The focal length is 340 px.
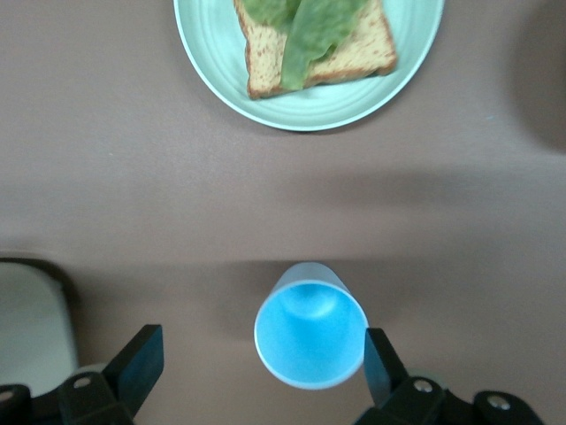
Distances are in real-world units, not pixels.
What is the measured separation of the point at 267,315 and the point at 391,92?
19.4cm

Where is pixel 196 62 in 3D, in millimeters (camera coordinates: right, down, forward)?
(-68, -117, 259)

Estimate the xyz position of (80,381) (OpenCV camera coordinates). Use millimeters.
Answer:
(-63, 51, 105)

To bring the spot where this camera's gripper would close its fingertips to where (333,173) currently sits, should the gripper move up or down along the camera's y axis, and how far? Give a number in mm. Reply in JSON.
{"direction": "up", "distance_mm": 98}

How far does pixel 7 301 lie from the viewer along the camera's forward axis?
0.853 ft

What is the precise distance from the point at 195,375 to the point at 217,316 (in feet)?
0.215

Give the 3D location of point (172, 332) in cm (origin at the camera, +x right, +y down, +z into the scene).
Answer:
(-10.8, 11.0, 32.4)

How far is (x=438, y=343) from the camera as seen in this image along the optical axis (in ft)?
1.025

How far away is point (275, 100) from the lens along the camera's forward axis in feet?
0.919

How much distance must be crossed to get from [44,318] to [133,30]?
0.251 metres

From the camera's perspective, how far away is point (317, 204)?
29.9 cm

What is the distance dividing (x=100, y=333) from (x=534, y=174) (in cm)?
41.7

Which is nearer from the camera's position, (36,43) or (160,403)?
(36,43)

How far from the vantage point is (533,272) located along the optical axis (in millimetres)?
298

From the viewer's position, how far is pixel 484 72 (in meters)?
0.275

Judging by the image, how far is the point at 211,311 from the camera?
0.319 m

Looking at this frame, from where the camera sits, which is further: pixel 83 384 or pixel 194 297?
pixel 194 297

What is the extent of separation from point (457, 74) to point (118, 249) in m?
0.330

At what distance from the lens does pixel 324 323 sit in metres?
0.301

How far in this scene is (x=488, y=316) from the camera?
30.6 centimetres

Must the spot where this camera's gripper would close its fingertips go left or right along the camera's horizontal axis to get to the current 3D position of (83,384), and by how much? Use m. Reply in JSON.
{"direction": "left", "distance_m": 0.051}

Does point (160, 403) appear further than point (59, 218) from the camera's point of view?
Yes

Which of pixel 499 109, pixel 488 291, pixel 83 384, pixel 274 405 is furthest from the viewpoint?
pixel 274 405

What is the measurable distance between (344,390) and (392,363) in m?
0.237

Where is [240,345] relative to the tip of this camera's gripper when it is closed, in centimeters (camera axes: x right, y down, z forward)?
(-3.3, 6.0, 15.9)

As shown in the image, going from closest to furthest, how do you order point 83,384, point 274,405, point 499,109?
point 83,384 → point 499,109 → point 274,405

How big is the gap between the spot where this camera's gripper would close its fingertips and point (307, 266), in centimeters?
12.5
